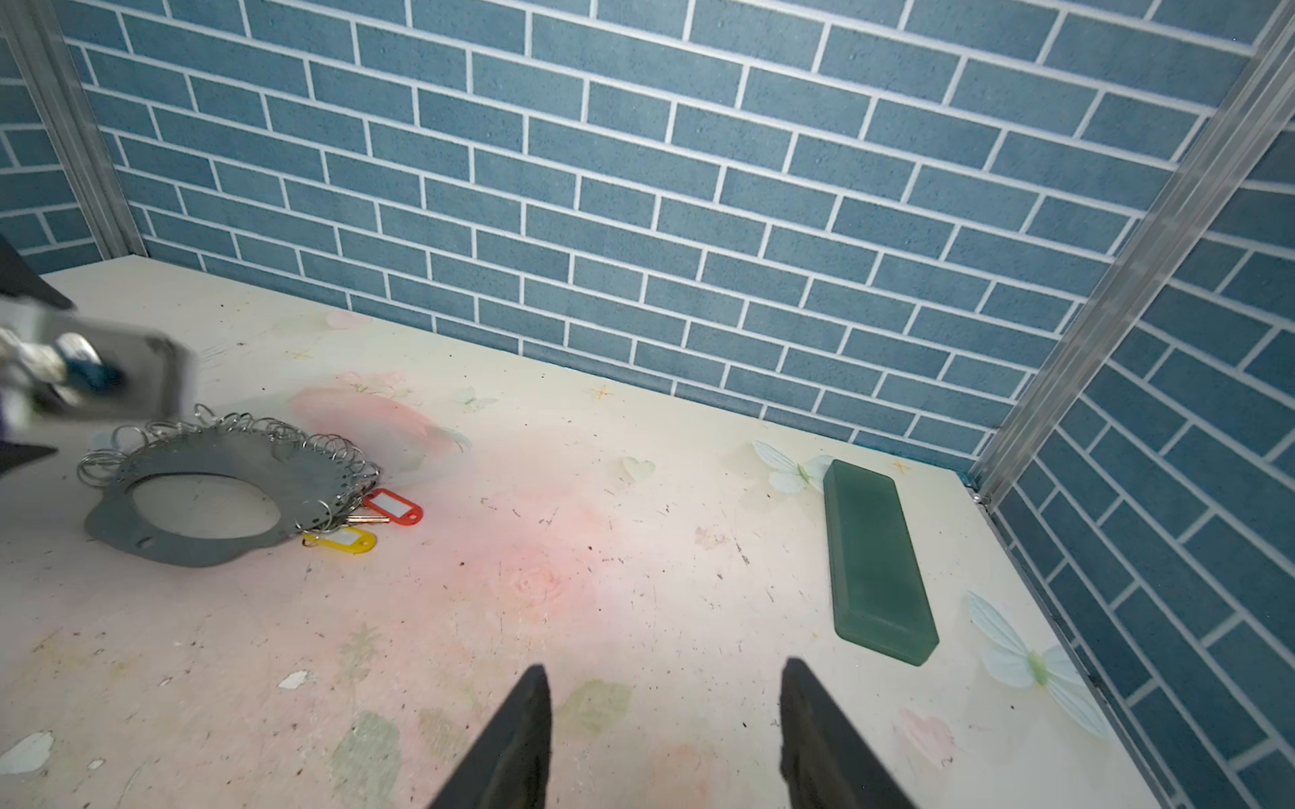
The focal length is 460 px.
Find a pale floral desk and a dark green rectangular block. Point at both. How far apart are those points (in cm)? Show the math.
Pale floral desk: at (631, 582), depth ≈ 35.5 cm
Dark green rectangular block: at (875, 560), depth ≈ 38.9 cm
Offset in the image plane ≈ 20.6 cm
Depth offset = 38.9 − 35.5 = 3.4 cm
Total distance = √(offset in the image plane² + depth offset²) = √(20.6² + 3.4²) = 20.9 cm
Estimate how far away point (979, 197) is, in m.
0.455
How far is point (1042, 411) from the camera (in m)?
0.536
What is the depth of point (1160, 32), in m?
0.378
